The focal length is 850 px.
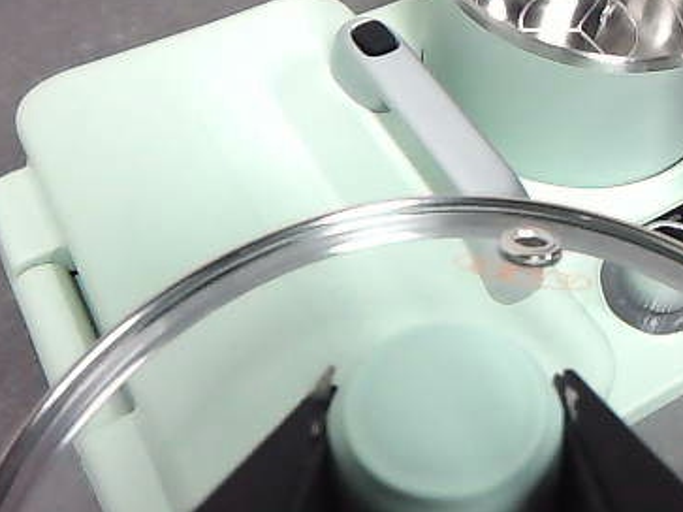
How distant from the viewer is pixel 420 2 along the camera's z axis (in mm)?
460

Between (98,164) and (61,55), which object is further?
(61,55)

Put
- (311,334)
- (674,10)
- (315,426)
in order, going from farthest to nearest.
1. (674,10)
2. (311,334)
3. (315,426)

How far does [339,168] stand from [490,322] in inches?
7.50

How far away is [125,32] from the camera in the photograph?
54.3 centimetres

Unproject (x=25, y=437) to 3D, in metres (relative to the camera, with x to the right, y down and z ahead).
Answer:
(-0.055, 0.032, 0.162)

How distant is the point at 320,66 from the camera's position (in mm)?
404

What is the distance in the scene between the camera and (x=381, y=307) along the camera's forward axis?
0.192 metres

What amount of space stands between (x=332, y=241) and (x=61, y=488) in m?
0.070

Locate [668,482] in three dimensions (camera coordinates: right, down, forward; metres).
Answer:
(0.034, 0.023, 0.087)

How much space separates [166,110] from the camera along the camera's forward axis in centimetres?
39.1

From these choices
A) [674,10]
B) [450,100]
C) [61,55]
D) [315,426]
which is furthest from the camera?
[61,55]

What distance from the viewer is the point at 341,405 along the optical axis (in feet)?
0.355

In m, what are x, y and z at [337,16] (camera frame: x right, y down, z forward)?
(-0.002, -0.120, 0.425)

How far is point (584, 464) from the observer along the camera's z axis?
9.2cm

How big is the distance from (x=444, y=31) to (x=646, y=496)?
0.313m

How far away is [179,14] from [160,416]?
0.418 m

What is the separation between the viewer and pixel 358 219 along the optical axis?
0.189 m

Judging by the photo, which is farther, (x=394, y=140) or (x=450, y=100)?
(x=394, y=140)

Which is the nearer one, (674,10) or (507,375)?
(507,375)

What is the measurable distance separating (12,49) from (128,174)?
0.220 m

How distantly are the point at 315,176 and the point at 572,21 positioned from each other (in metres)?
0.174

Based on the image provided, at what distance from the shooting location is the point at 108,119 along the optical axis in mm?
388
